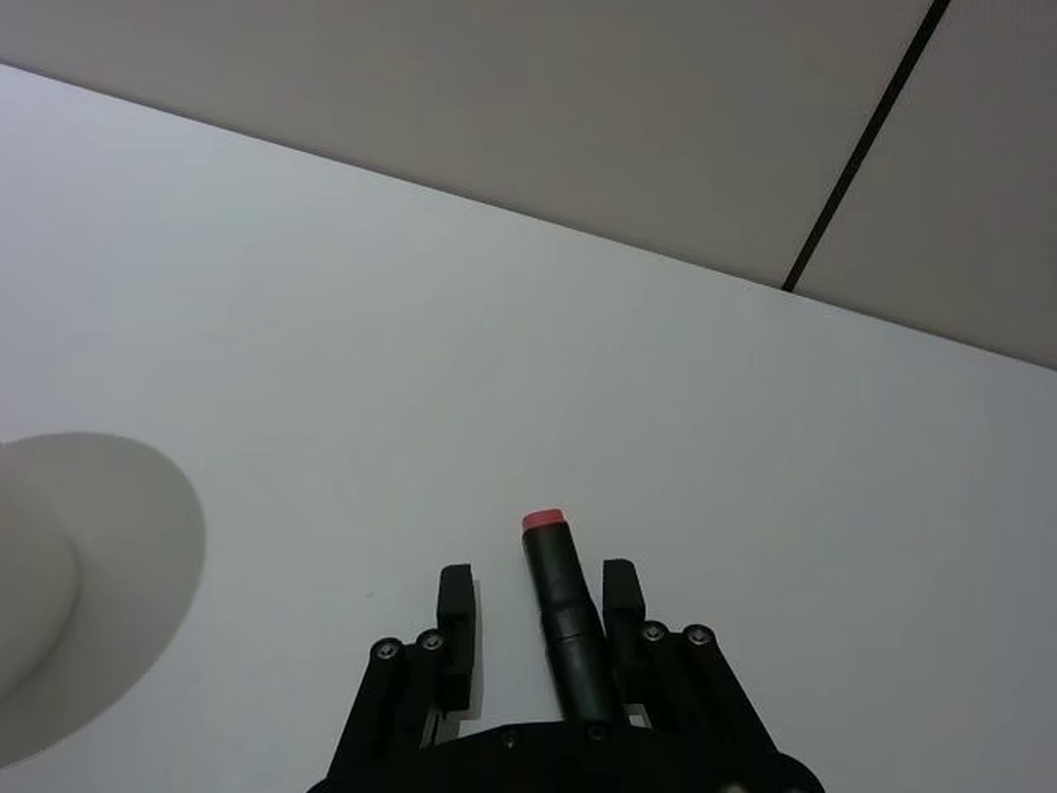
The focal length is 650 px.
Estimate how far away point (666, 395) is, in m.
0.215
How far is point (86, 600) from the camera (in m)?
0.174
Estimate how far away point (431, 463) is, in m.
0.201
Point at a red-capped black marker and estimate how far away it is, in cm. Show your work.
Location: (578, 653)
Endpoints: (542, 626), (596, 612)
Apparent size = sqrt((596 - 542)^2 + (626 - 612)^2) = 56 px
Actual size ≈ 1.4 cm
Depth = focal length * actual size / apparent size = 650 * 1.4 / 56 = 16.2 cm
